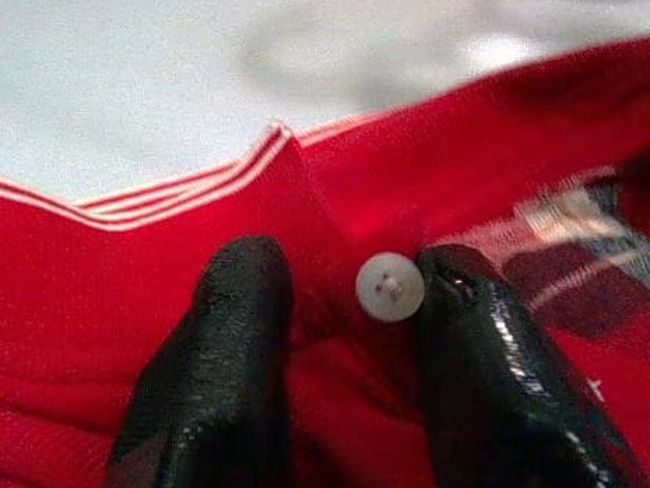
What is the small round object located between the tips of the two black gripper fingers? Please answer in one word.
Button
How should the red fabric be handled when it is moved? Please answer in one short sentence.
Grip it gently and avoid pulling hard, so that it does not stretch or tear.
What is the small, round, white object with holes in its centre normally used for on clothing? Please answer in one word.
Fastening
I'd like the distance from the camera to the red fabric near (11, 311). [centimeters] Tell me briefly.
About 10 cm.
Verify: pixel (470, 59) has smaller depth from the camera than the white button near (387, 287).
no
Say the depth of pixel (477, 276). [centimeters] Tell me briefly.
The camera is 8 cm from pixel (477, 276).
Estimate the camera's range to pixel (318, 186). [centimeters] Tell me briefly.
Maybe 11 cm.
